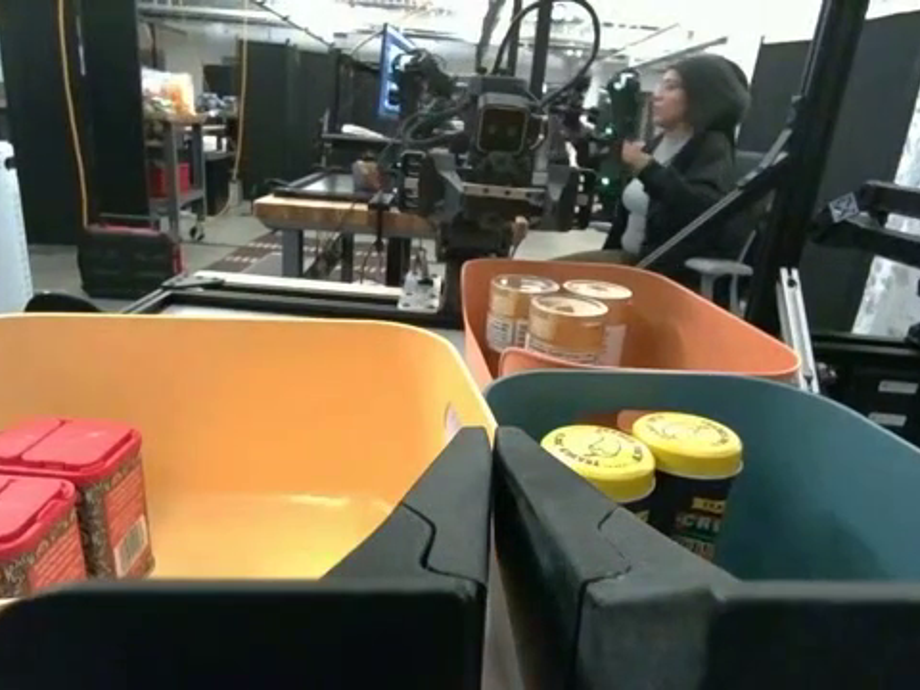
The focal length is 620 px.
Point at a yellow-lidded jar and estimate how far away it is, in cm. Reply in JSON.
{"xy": [610, 459], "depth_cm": 26.8}
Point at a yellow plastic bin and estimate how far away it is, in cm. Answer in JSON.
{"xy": [294, 413], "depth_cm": 39.1}
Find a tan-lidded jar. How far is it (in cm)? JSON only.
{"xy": [512, 290], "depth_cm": 53.6}
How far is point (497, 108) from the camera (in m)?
0.573
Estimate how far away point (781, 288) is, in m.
0.740
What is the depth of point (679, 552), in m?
0.064
